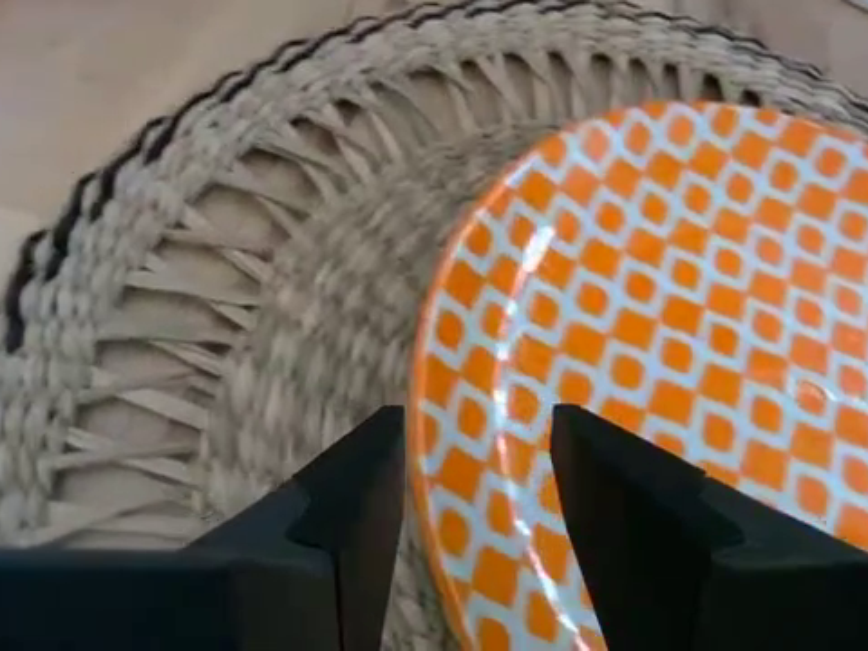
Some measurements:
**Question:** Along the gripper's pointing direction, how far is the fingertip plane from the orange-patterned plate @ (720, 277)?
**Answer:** approximately 79 millimetres

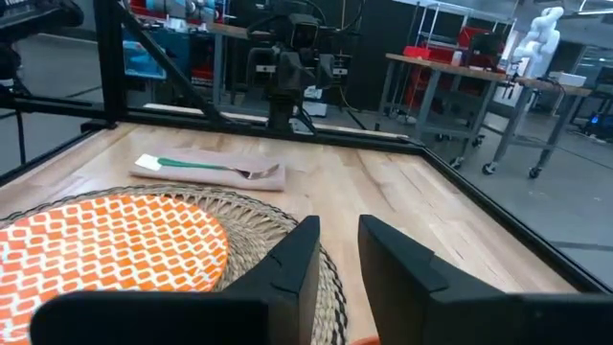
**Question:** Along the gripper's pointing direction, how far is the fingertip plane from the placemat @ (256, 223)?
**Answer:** approximately 259 millimetres

